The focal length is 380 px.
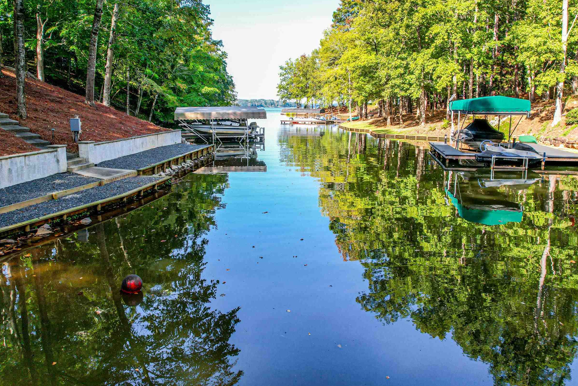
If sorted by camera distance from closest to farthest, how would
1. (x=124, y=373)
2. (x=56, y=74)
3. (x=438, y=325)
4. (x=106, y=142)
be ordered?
(x=124, y=373), (x=438, y=325), (x=106, y=142), (x=56, y=74)

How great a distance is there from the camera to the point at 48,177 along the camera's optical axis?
12.9 m

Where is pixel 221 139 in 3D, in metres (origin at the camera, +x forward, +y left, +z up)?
(34.24, 6.12, 4.95)

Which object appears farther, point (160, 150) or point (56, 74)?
point (56, 74)

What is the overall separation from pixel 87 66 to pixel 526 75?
35925mm

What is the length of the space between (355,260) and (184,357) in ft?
13.9

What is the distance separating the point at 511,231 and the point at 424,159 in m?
13.8

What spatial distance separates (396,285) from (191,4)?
20033mm

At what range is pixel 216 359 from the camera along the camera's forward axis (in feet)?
16.5

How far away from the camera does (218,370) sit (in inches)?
190

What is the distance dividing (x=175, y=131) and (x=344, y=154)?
40.9 feet

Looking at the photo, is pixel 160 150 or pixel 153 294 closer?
pixel 153 294

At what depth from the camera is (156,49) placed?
101ft

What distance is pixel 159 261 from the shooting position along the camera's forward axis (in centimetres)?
817

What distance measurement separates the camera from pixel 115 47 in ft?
87.8

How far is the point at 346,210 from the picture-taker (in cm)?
1205

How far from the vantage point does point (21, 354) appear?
16.6ft

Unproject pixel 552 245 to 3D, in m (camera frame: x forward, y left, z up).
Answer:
(8.75, -6.20, -1.22)

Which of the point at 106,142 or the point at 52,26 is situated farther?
the point at 52,26

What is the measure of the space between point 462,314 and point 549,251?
400 centimetres

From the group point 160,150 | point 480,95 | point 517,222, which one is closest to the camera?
point 517,222

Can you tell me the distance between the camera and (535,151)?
749 inches

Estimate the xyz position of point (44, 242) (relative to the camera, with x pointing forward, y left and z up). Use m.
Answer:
(8.84, 5.64, -1.13)
